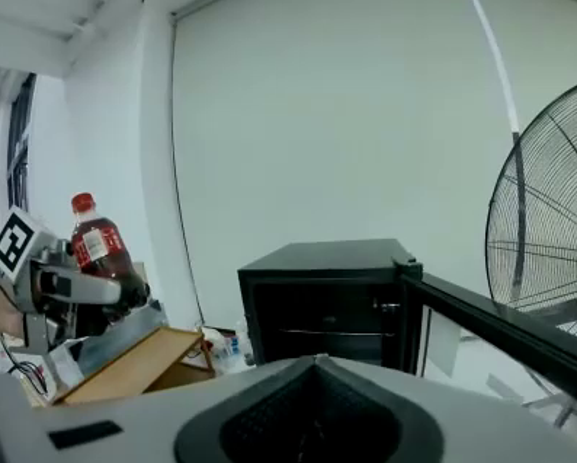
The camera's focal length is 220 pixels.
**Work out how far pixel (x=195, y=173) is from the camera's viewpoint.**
119.3 cm.

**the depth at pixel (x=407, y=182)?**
85.5 cm.

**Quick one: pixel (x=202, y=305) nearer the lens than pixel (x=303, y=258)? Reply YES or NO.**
NO.

